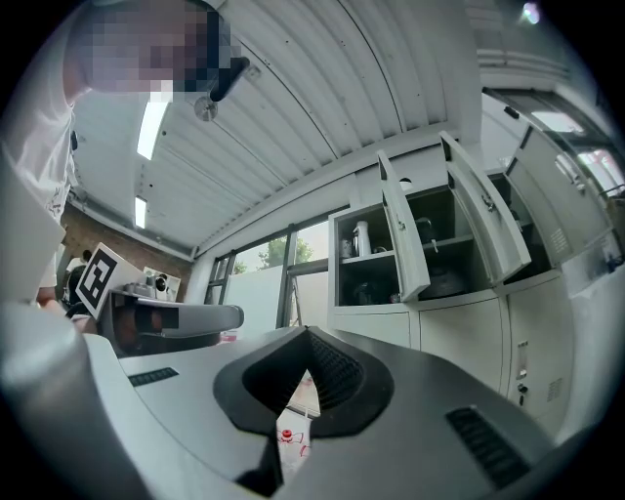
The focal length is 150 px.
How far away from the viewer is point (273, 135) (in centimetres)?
118.3

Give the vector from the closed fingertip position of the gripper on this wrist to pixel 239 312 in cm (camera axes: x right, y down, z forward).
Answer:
(-6.4, 0.6, 3.4)

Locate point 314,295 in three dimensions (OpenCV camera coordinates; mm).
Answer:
(73, 430, 1575)

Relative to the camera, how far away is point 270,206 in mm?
1870

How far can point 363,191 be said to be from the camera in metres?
1.215

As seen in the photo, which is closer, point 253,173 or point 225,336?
point 225,336

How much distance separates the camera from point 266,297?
191.1cm

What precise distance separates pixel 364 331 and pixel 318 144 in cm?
159.2

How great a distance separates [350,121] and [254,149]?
3.249 ft

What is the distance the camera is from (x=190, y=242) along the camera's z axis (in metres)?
3.419

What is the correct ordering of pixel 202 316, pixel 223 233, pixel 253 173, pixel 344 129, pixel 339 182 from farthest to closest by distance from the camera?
pixel 223 233, pixel 253 173, pixel 339 182, pixel 344 129, pixel 202 316

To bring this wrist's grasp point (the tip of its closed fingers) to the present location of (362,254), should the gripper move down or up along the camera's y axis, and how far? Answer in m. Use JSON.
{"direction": "up", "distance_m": 0.059}

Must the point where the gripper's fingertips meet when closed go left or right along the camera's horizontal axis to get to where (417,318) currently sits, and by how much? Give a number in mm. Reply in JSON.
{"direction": "right", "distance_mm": 334}

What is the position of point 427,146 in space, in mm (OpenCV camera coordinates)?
(1081, -990, 945)

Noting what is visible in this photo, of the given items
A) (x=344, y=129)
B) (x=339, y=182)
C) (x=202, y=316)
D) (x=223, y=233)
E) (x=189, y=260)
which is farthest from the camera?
(x=189, y=260)

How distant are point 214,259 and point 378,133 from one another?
4.096 metres

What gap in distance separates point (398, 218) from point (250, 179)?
188.8cm

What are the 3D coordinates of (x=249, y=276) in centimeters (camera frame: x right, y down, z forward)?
(-96.2, 34.4, 232.7)

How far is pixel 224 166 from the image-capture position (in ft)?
4.864

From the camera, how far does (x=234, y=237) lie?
8.289ft

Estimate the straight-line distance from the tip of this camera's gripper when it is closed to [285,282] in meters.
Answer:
1.636

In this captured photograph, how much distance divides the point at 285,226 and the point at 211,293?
2.584m

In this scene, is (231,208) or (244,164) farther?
(231,208)

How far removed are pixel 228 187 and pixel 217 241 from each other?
1.514 meters

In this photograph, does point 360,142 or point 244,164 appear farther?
point 244,164

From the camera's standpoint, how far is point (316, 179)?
4.836ft

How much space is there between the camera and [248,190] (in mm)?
1871
